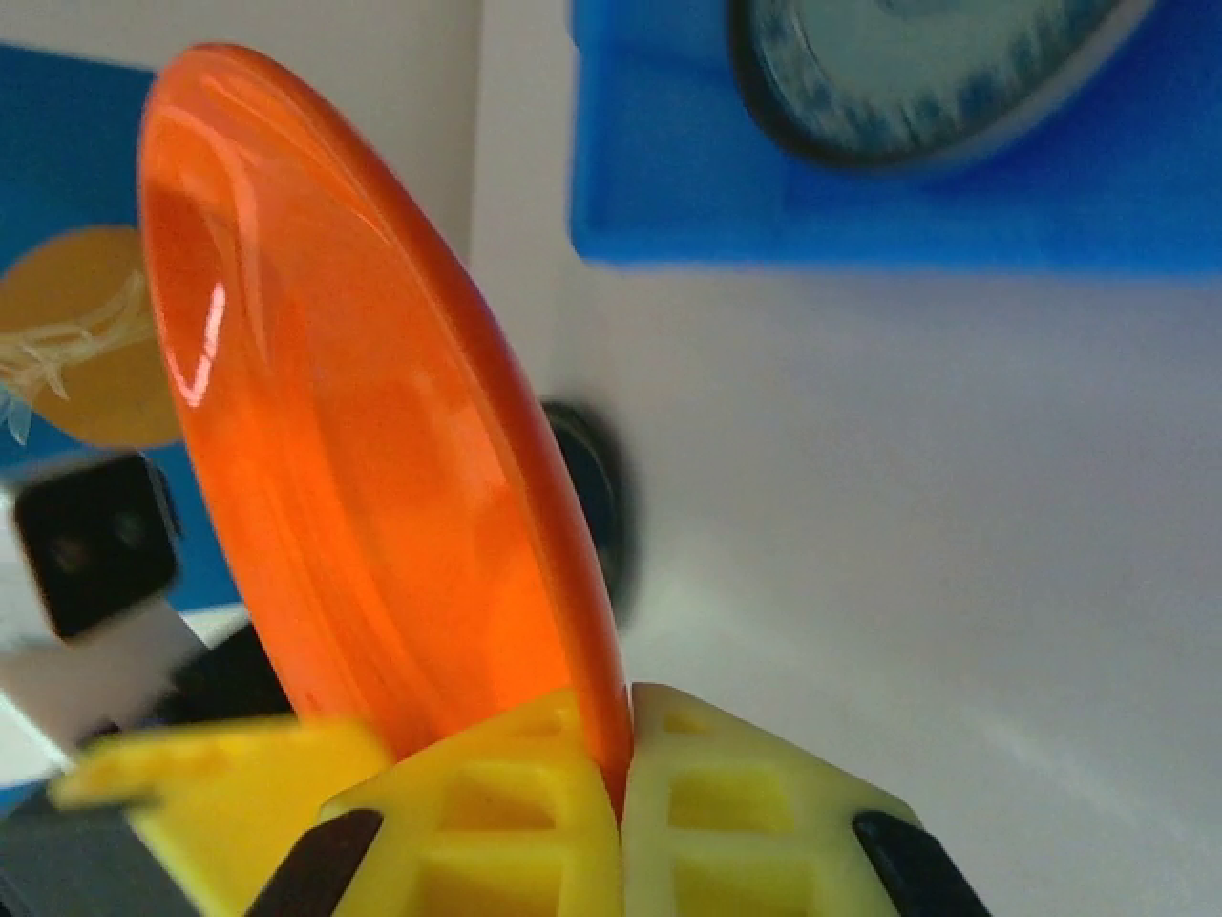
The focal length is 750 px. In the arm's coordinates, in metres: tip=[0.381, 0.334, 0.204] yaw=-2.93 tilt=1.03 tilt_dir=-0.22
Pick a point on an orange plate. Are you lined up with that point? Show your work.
Orange plate: pixel (396, 514)
Spot straight below the gripper: (1212, 549)
Gap right in the picture ≈ -0.075 m
Gap up in the picture ≈ 0.016 m
Picture right, in the arm's axes = (cos(yaw), sin(yaw)) = (cos(-2.93), sin(-2.93)) = (-0.978, -0.210)
Picture up, in the arm's axes = (-sin(yaw), cos(yaw)) = (0.210, -0.978)
Move = gap right × picture right + gap up × picture up = -0.075 × (-0.978, -0.210) + 0.016 × (0.210, -0.978) = (0.077, 0.000) m
Target = tip + move = (0.381, 0.334) + (0.077, 0.000) = (0.458, 0.334) m
Distance to move = √(0.077² + 0.000²) = 0.077 m
Lined up (within 0.02 m)? 0.077 ≥ 0.02, so no
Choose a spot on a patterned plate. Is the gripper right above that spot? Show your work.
Patterned plate: pixel (867, 85)
Spot straight below the gripper: (1212, 549)
Gap right in the picture ≈ -0.095 m
Gap up in the picture ≈ 0.143 m
Picture right, in the arm's axes = (cos(yaw), sin(yaw)) = (cos(-2.93), sin(-2.93)) = (-0.978, -0.210)
Picture up, in the arm's axes = (-sin(yaw), cos(yaw)) = (0.210, -0.978)
Move = gap right × picture right + gap up × picture up = -0.095 × (-0.978, -0.210) + 0.143 × (0.210, -0.978) = (0.123, -0.120) m
Target = tip + move = (0.381, 0.334) + (0.123, -0.120) = (0.504, 0.214) m
Distance to move = √(0.123² + (-0.120)²) = 0.172 m
Lined up (within 0.02 m)? 0.172 ≥ 0.02, so no
